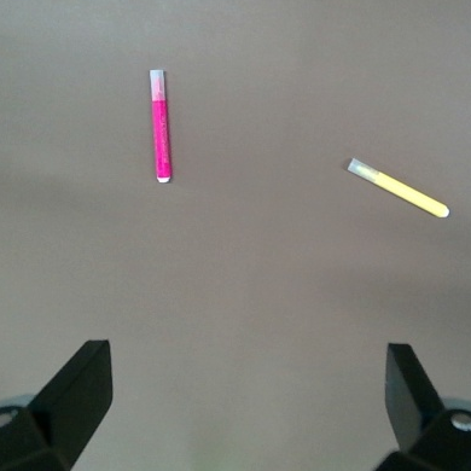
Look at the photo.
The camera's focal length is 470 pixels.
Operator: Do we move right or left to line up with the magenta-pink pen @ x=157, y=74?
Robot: From what I can see, left.
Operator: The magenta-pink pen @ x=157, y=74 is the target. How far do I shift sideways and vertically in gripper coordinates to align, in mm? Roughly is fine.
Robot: Go 134 millimetres left and 142 millimetres up.
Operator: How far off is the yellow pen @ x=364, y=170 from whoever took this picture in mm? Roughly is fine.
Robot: Its depth is about 555 millimetres.
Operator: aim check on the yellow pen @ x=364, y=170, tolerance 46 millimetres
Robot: No
